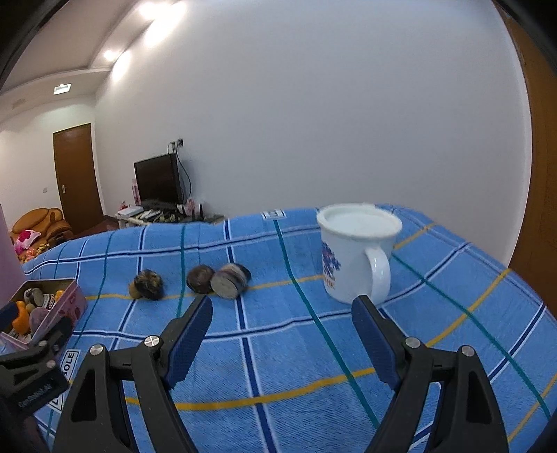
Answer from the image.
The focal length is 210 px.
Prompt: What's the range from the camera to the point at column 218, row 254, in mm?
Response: 306 millimetres

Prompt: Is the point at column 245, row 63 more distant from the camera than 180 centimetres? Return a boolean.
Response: False

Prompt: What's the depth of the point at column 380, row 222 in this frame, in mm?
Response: 226 millimetres

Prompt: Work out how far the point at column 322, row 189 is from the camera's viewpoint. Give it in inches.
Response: 46.4 inches

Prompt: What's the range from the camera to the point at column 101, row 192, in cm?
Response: 300.2 centimetres

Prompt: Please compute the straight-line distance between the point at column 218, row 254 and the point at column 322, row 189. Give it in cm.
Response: 98.2 centimetres

